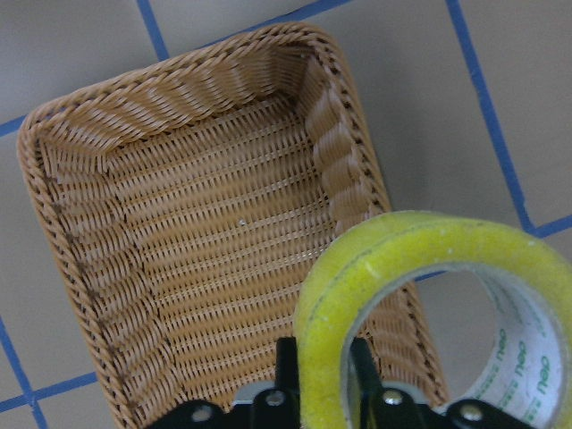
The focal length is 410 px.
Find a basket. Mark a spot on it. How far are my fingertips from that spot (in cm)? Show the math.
Where the fingertips would meet: pixel (320, 364), depth ≈ 16.0 cm
Basket: pixel (54, 223), depth ≈ 28.9 cm
Ahead = object depth − fingertip depth = 28.9 − 16.0 = 12.9 cm
Right of the fingertips ≈ -17.6 cm
Down from the fingertips ≈ -5.2 cm
Total distance = √(ahead² + right² + down²) = √(12.9² + (-17.6)² + (-5.2)²) = 22.4 cm
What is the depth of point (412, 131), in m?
0.339
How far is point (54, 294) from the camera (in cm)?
37.2
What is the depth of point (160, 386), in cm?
33.7
